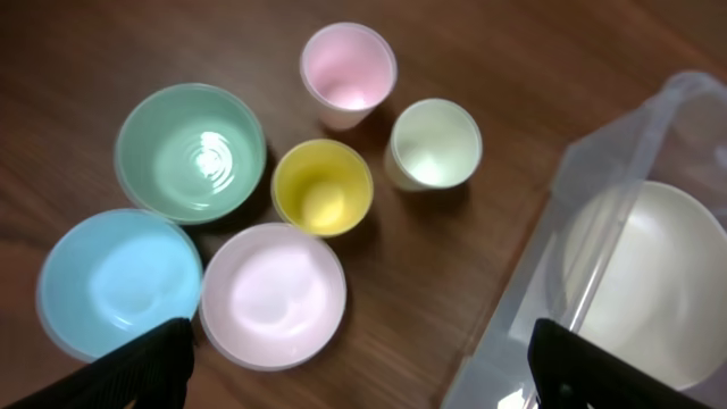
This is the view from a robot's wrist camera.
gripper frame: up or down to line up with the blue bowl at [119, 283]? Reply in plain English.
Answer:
To aim directly at the blue bowl at [119, 283], the end effector must shift, in its own frame, down.
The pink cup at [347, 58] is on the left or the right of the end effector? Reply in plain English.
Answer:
The pink cup at [347, 58] lies to the gripper's left.
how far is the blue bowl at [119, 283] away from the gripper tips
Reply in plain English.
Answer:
The Euclidean distance from the gripper fingertips to the blue bowl is 327 mm.
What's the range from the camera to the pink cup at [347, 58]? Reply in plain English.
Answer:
The camera sees the pink cup at [347, 58] at a depth of 351 mm.
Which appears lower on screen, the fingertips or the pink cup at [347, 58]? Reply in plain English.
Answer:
The fingertips are lower in the image.
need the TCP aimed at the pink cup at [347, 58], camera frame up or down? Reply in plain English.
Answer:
Judging by the wrist camera, the tool tip reaches alignment with the pink cup at [347, 58] by moving up.
